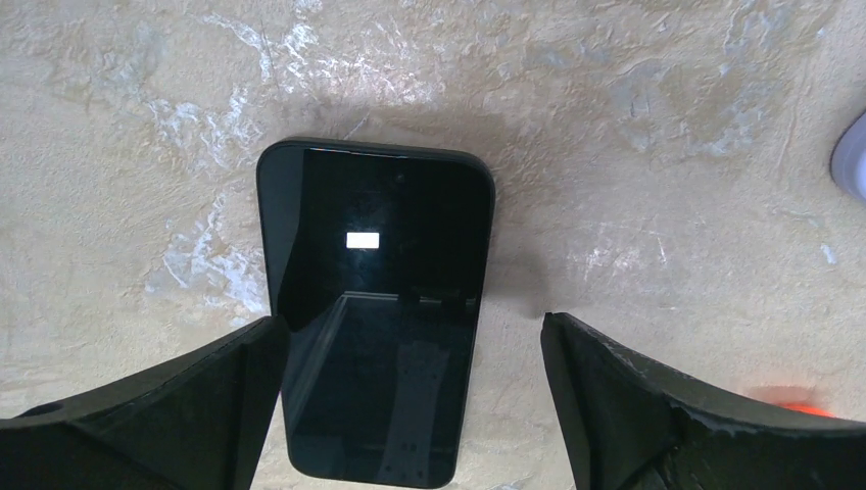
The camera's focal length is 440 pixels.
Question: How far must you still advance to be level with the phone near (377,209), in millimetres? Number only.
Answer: 17

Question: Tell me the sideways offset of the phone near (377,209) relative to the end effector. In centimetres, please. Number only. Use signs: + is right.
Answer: -1.1

